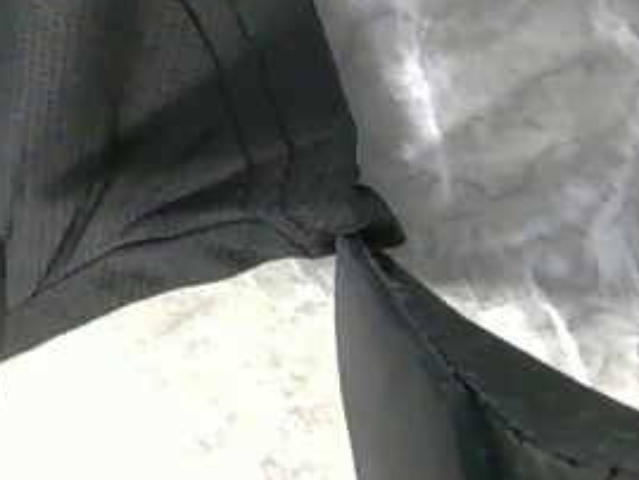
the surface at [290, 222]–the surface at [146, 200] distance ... 2.5 cm
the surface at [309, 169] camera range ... 13.8 cm
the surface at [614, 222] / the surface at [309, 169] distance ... 4.2 cm
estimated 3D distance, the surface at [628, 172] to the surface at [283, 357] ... 7.5 cm
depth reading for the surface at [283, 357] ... 17.7 cm
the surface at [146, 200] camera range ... 15.2 cm
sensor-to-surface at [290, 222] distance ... 14.6 cm
